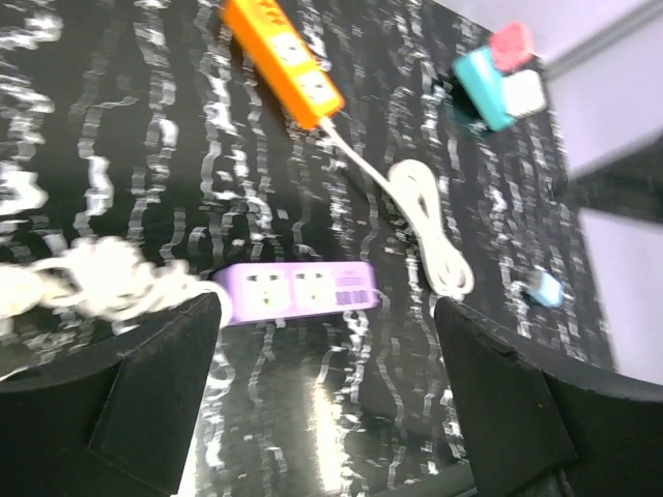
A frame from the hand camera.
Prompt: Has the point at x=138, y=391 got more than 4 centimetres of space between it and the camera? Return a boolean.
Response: true

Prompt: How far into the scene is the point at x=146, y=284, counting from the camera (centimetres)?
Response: 29.1

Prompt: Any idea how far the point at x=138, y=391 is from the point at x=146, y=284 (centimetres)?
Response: 22.7

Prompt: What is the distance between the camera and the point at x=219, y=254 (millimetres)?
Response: 374

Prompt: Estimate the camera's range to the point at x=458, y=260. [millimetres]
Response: 528

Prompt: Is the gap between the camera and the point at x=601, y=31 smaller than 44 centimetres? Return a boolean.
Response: false

